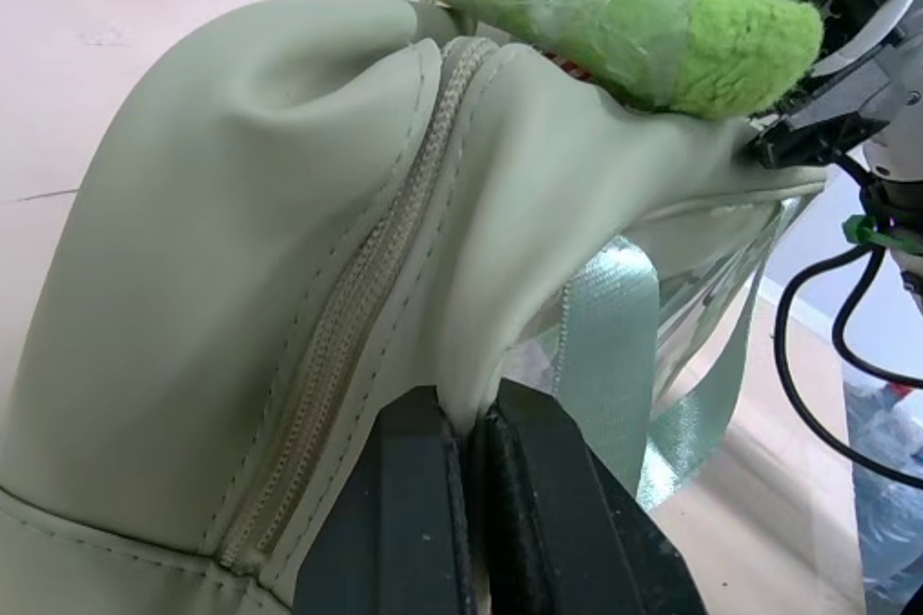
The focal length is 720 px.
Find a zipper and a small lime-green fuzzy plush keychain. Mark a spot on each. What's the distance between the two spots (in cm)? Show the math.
Zipper: at (355, 299), depth ≈ 10.6 cm
Small lime-green fuzzy plush keychain: at (716, 50), depth ≈ 11.5 cm
Offset across the image ≈ 7.1 cm
Depth offset = 11.5 − 10.6 = 0.9 cm
Distance = √(offset across the image² + depth offset²) = √(7.1² + 0.9²) = 7.2 cm
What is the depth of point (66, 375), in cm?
10.7
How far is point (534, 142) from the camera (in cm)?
10.2
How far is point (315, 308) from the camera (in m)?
0.108
